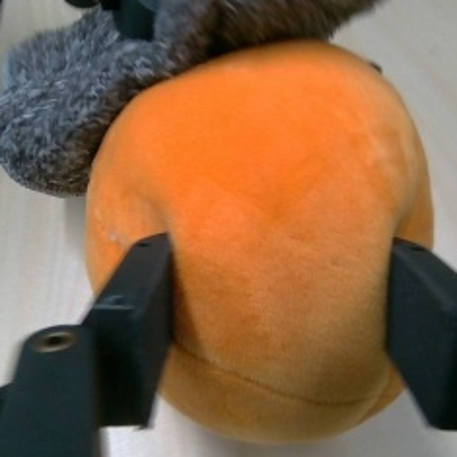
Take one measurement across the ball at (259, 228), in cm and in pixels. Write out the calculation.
Physical span ≈ 10.0 cm
Opposite edges: (259, 47), (259, 442)
Span in the image = 442 - 47 = 395 px
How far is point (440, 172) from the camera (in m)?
0.253
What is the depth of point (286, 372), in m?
0.083
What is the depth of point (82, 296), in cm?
20.4
